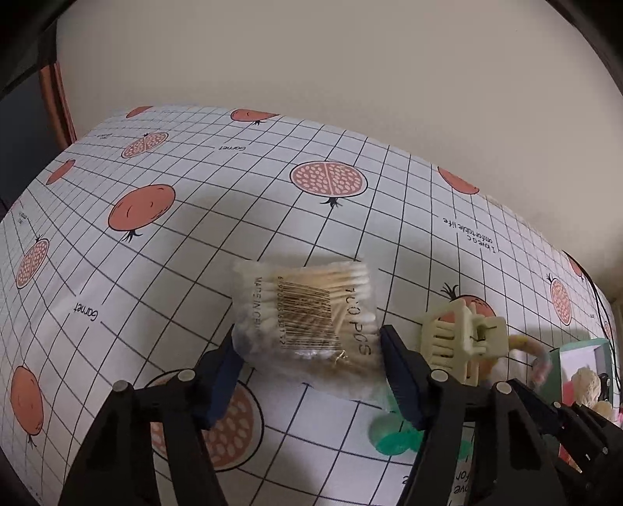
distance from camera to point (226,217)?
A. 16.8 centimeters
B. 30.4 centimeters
A
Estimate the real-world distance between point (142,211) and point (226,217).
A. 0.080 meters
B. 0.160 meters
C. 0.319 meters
A
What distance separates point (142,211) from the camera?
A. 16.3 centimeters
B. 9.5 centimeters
A
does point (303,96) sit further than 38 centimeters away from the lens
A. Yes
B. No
B
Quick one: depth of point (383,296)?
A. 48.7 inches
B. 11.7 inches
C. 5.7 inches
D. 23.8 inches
C
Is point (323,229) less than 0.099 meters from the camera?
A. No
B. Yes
A
